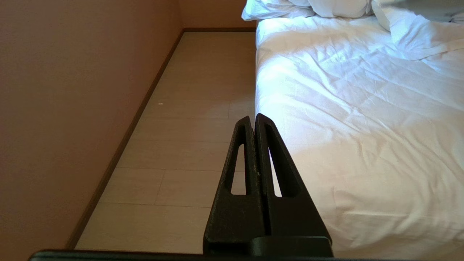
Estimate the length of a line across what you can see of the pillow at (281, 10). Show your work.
Physical size ≈ 34.4 cm
Edges: (243, 10), (312, 10)
Size in the image = 312 - 243 = 69 px
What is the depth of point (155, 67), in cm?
176.5
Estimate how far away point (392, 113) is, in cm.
57.9
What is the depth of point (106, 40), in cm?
114.2
